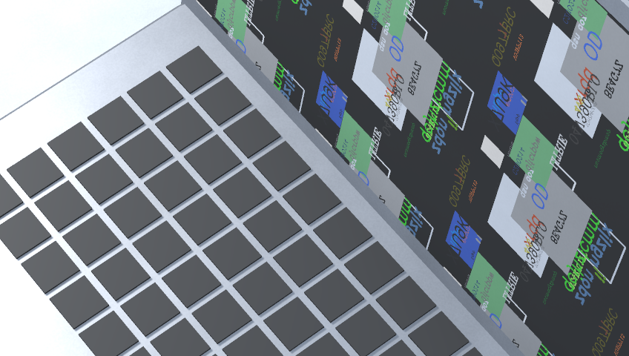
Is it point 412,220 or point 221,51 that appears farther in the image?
point 221,51

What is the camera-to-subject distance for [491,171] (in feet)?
2.619

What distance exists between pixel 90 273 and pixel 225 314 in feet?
0.179

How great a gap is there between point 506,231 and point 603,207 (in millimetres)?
60

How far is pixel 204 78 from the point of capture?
35.72 inches

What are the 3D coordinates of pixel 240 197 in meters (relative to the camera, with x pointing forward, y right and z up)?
(0.879, -0.028, -0.007)

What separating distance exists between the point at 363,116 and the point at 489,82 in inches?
3.43

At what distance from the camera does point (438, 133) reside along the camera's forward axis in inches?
32.08

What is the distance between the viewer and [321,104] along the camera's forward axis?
2.863 ft

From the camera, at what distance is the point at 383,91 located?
83.2 cm

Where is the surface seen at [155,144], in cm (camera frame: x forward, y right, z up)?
(89.2, -6.2, 1.3)

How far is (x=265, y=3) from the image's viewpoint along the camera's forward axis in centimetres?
87.4

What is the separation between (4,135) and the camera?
897 millimetres

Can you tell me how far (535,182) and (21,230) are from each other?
0.687 ft

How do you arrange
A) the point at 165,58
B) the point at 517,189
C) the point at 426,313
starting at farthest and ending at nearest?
the point at 165,58 > the point at 426,313 > the point at 517,189

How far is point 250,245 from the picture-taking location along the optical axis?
86.8 cm

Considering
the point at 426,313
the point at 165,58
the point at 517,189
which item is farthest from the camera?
the point at 165,58

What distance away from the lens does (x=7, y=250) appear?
2.857 ft

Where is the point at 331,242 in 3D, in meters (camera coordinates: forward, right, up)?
(0.868, 0.006, -0.024)

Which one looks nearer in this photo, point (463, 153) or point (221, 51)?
point (463, 153)

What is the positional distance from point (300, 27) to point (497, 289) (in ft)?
0.406

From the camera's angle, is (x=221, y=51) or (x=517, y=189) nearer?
(x=517, y=189)

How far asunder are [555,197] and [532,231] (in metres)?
0.024
